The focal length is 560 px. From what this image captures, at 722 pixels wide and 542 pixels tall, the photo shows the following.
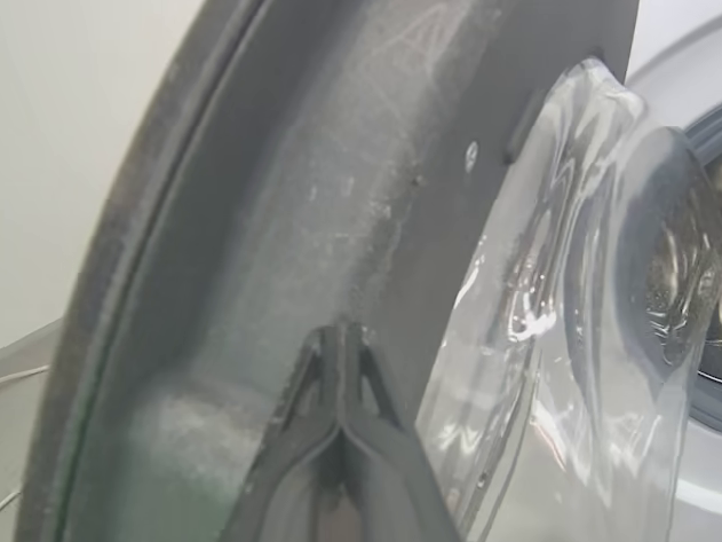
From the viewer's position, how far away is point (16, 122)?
80.8 centimetres

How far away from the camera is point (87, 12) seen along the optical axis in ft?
2.78

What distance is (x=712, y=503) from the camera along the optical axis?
21.50 inches

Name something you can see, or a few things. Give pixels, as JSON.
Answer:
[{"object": "door", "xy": [280, 194]}]

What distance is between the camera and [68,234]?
3.113 ft

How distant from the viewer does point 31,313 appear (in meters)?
0.94

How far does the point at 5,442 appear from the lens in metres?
0.84

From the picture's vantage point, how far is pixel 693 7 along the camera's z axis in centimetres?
41.5
